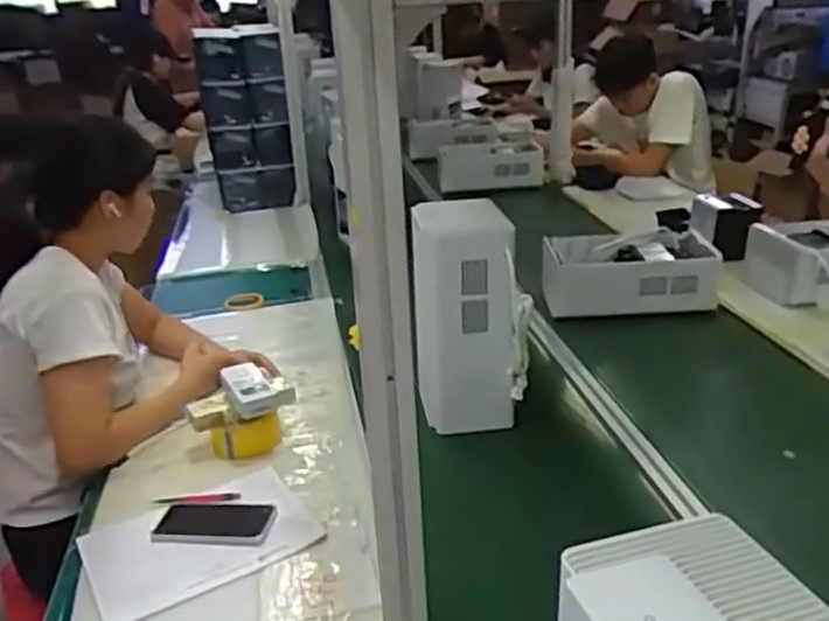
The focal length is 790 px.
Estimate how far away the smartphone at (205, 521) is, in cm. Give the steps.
Opposite edges: (159, 521), (271, 525)
True size parallel to the image plane ≈ 15.9 cm
Size in the image = √((271 - 159)² + (525 - 521)²) = 112 px
Distance = focal length × true size / size in the image = 790 × 15.9 / 112 = 112.2 cm
